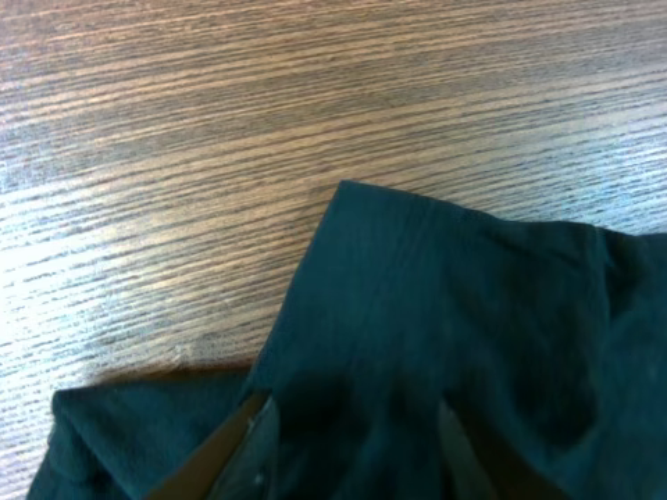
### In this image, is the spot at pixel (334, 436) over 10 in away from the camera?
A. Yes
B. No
B

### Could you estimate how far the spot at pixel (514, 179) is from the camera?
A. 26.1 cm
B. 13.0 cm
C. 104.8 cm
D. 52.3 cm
B

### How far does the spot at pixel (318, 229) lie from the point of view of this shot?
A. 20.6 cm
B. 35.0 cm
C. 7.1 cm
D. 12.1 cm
D

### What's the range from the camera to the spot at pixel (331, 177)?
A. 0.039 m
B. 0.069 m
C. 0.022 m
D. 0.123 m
D

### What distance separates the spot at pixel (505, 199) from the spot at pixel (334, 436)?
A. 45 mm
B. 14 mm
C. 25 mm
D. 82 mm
D

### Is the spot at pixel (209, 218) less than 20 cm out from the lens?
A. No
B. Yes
B

